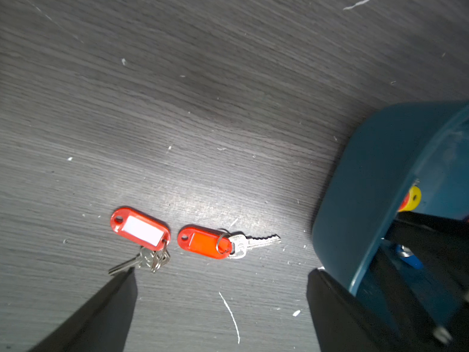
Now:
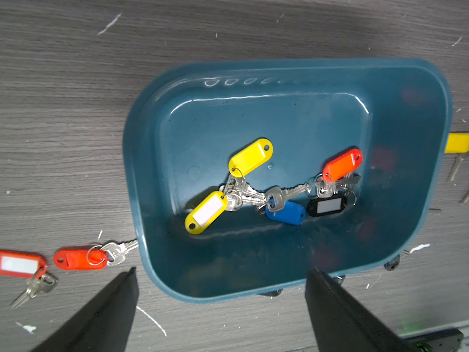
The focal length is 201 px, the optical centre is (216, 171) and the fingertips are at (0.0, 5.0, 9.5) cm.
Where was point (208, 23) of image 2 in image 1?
[442, 38]
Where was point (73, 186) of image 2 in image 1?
[235, 162]
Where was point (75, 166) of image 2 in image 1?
[248, 142]
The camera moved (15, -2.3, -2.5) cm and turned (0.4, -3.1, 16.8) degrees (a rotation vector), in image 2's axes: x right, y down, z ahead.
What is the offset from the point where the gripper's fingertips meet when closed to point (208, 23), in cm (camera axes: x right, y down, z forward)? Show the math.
In image 1: (442, 38)
Lens distortion: small
With the camera's turn undone = (442, 38) rotated by (-0.4, 3.1, -16.8) degrees = (415, -32)
Shift in x = 415 - 208 = 207 px
Pixels from centre = 415 - 216 = 199 px
Depth = (focal length * move right - pixels from centre * move ahead) / shift = (201 * 15 - 199 * (-2.5)) / 207 = (3015 - (-497.5)) / 207 = 3512.5 / 207 = 17.0 cm
Right of the camera: about -0.8 cm
Down from the camera: about -11.7 cm
From the fingertips = (right, down, depth) - fingertips = (-0.8, -11.7, 17.0) - (0.0, 5.0, 9.5) = (-0.8, -16.7, 7.5) cm
Is that point where the fingertips would close? no
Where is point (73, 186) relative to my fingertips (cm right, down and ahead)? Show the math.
In image 1: (235, 162)
Lens distortion: small
With the camera's turn undone = (235, 162) rotated by (-0.4, 3.1, -16.8) degrees = (243, 157)
Shift in x = 243 - 73 = 170 px
Pixels from centre = 243 - 216 = 27 px
Depth = (focal length * move right - pixels from centre * move ahead) / shift = (201 * 15 - 27 * (-2.5)) / 170 = (3015 - (-67.5)) / 170 = 3082.5 / 170 = 18.1 cm
Right of the camera = (x - centre x) * depth / focal length = (73 - 216) * 18.1 / 201 = -12.9 cm
Down from the camera = (y - centre y) * depth / focal length = (186 - 171) * 18.1 / 201 = 1.4 cm
From the fingertips = (right, down, depth) - fingertips = (-12.9, 1.4, 18.1) - (0.0, 5.0, 9.5) = (-12.9, -3.6, 8.6) cm
Is that point where the fingertips would close? no
